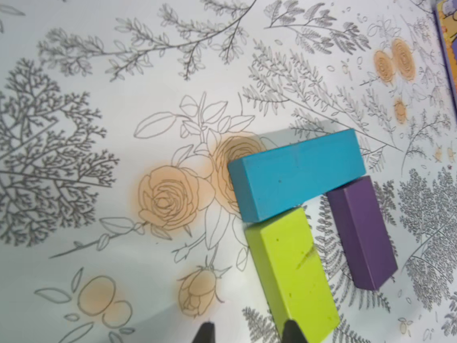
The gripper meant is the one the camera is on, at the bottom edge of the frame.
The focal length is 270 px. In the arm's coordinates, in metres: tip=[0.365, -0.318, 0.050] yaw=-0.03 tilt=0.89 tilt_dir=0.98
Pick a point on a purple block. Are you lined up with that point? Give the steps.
Purple block: pixel (354, 203)
Where the gripper would land if lowered straight down: (209, 319)
Error right in the picture: about 0.084 m
Error up in the picture: about 0.053 m
Picture right, in the arm's axes = (cos(yaw), sin(yaw)) = (cos(-0.03), sin(-0.03)) = (1.000, -0.030)
Picture up, in the arm's axes = (-sin(yaw), cos(yaw)) = (0.030, 1.000)
Move = error right * picture right + error up * picture up = 0.084 * (1.000, -0.030) + 0.053 * (0.030, 1.000) = (0.086, 0.050) m
Target = tip + move = (0.365, -0.318) + (0.086, 0.050) = (0.451, -0.268) m
Distance to move = sqrt(0.086^2 + 0.050^2) = 0.099 m
Lined up (within 0.02 m)? 0.099 >= 0.02, so no
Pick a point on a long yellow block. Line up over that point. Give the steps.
Long yellow block: pixel (287, 261)
Where the gripper would land if lowered straight down: (209, 319)
Error right in the picture: about 0.032 m
Error up in the picture: about 0.023 m
Picture right, in the arm's axes = (cos(yaw), sin(yaw)) = (cos(-0.03), sin(-0.03)) = (1.000, -0.030)
Picture up, in the arm's axes = (-sin(yaw), cos(yaw)) = (0.030, 1.000)
Move = error right * picture right + error up * picture up = 0.032 * (1.000, -0.030) + 0.023 * (0.030, 1.000) = (0.033, 0.022) m
Target = tip + move = (0.365, -0.318) + (0.033, 0.022) = (0.398, -0.296) m
Distance to move = sqrt(0.033^2 + 0.022^2) = 0.040 m
Already lined up (within 0.02 m)? 0.040 >= 0.02, so no
